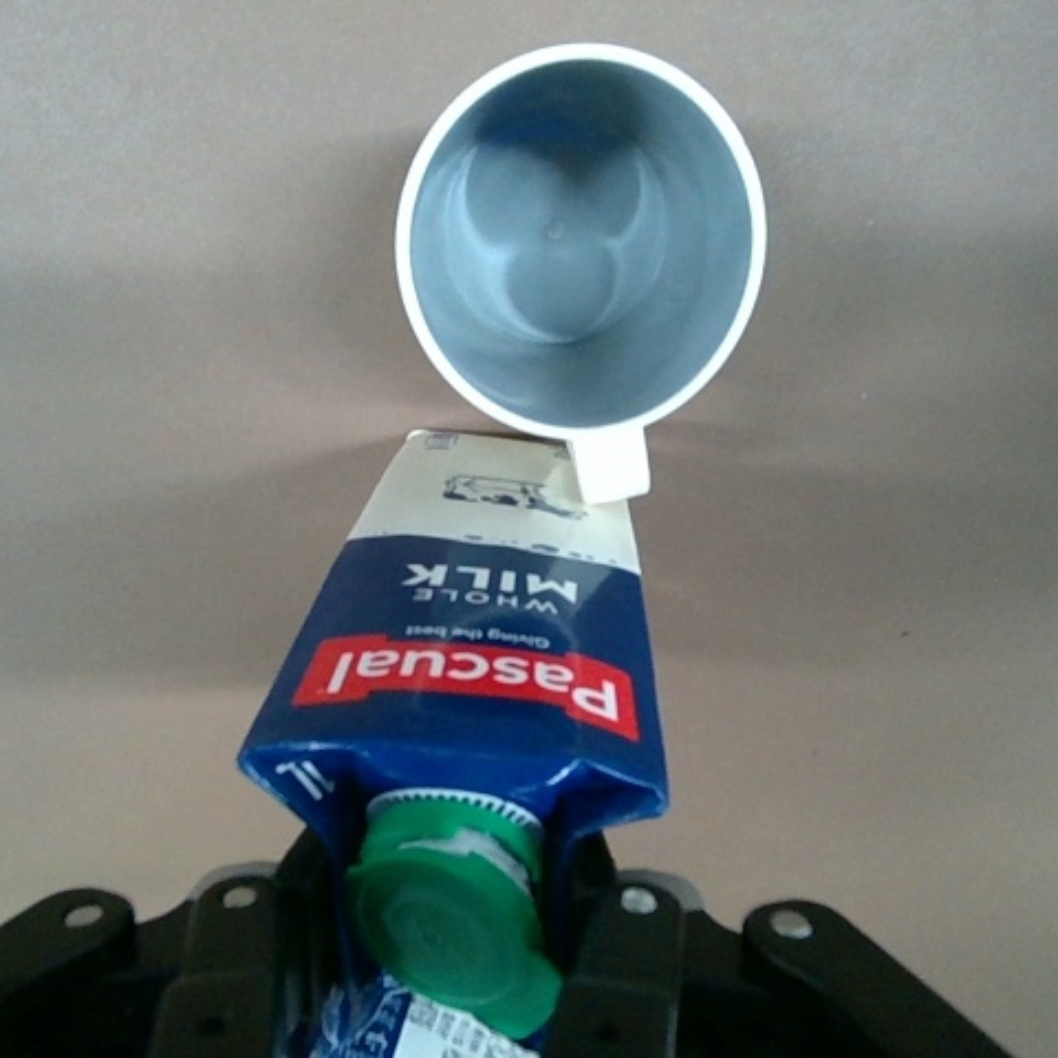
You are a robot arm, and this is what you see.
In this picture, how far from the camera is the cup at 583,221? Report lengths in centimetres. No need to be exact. 26 centimetres.
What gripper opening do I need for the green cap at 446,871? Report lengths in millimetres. 26 millimetres.
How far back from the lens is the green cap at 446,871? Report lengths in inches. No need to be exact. 4 inches.
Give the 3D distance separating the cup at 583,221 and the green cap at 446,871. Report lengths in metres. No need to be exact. 0.20 metres.
